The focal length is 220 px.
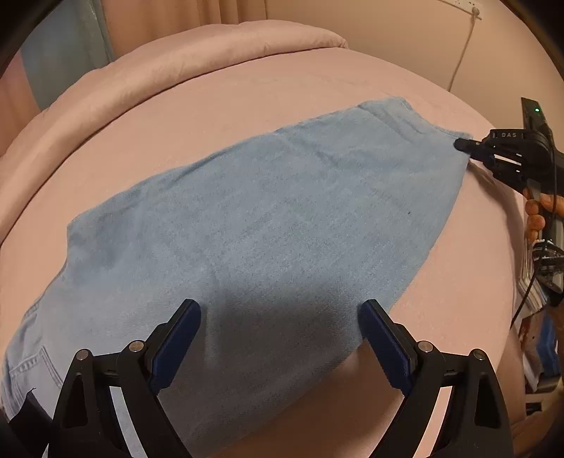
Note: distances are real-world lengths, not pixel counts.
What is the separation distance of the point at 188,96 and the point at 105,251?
295 mm

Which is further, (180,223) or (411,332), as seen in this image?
(180,223)

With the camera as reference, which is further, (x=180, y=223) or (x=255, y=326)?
(x=180, y=223)

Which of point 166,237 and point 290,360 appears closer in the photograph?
point 290,360

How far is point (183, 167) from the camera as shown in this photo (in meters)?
0.191

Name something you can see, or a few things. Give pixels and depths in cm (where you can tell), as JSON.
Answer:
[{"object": "back pocket", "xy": [32, 373]}, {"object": "light-blue denim pants", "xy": [268, 226], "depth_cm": 15.6}, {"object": "pink bed", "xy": [247, 92], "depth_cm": 28.7}]

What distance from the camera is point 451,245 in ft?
0.510

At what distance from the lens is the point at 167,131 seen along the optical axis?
0.777 feet

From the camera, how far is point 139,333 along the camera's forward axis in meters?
0.117

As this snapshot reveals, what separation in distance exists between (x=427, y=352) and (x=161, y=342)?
107 mm

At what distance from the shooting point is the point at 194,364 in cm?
11.0

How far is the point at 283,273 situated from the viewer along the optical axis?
13.9cm

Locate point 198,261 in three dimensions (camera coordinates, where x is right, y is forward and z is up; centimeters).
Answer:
(-5.7, 14.2, -1.6)

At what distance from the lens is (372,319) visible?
9.8 centimetres

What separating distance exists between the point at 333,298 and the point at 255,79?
38.8cm

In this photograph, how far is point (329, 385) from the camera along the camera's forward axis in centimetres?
10.6

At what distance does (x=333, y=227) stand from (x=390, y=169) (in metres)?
0.097

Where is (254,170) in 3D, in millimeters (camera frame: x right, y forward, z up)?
(-23, 185, 60)
